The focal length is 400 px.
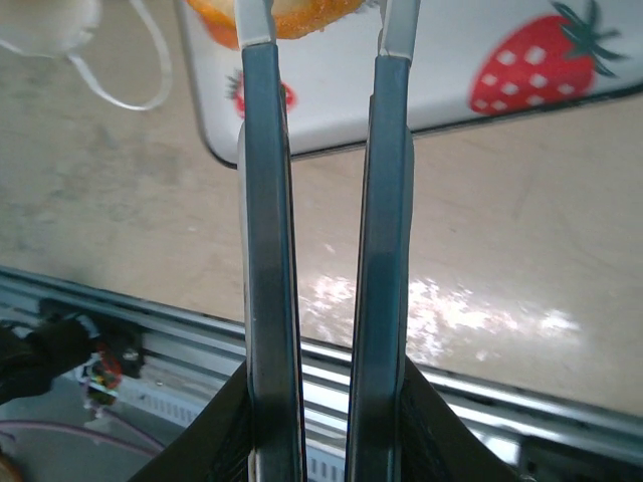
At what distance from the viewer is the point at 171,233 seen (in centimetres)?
42.0

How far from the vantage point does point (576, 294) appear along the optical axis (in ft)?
0.870

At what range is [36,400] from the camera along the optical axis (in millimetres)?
628

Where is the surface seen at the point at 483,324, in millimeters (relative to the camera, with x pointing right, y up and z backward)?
(123, -65, -296)

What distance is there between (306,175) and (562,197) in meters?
0.190

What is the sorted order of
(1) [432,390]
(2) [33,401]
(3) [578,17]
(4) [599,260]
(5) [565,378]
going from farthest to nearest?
(2) [33,401] → (5) [565,378] → (4) [599,260] → (3) [578,17] → (1) [432,390]

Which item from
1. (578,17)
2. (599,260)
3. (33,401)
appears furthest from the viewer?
(33,401)

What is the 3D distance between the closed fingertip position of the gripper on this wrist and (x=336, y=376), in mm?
286

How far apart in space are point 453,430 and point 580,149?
0.250 metres

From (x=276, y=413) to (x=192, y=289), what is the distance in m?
0.371

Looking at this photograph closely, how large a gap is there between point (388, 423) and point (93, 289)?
527mm

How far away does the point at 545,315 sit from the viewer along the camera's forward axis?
27.6 centimetres

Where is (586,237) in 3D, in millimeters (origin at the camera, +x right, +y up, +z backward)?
(174, 1, -256)

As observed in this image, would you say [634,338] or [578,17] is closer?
[578,17]

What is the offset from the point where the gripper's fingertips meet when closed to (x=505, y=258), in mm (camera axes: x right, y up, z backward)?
(130, 18, -185)

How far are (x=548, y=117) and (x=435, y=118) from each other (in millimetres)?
71

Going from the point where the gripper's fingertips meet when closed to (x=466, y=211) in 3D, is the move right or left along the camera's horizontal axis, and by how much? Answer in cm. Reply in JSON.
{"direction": "right", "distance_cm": 10.4}

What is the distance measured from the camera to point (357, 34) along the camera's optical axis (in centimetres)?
29.2

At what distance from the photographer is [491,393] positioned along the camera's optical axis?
30.4 cm

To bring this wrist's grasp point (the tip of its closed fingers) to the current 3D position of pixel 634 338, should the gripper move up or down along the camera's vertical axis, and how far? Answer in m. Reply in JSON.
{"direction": "down", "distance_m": 0.033}

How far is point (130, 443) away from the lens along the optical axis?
52.3 centimetres

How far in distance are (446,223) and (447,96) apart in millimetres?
90

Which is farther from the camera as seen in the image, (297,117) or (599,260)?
(297,117)

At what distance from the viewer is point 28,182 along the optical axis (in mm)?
517

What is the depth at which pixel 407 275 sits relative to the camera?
8.2cm

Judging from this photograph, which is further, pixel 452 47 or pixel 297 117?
pixel 297 117

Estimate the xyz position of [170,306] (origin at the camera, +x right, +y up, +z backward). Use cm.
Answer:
(-17.2, -7.7, -44.6)
